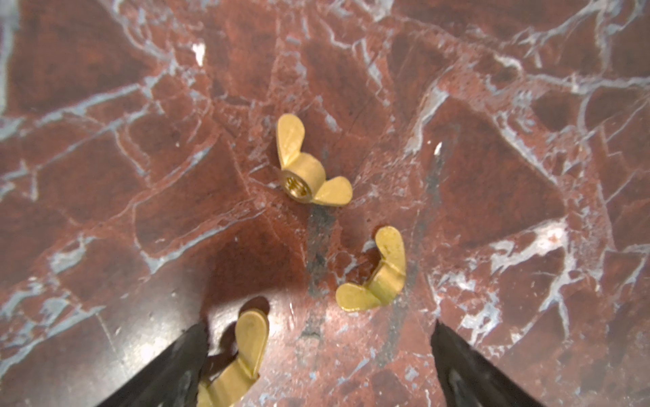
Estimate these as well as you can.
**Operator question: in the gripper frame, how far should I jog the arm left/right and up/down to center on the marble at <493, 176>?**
9 centimetres right / 5 centimetres up

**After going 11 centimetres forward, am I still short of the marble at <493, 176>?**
No

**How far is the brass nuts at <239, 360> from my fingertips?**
3 centimetres

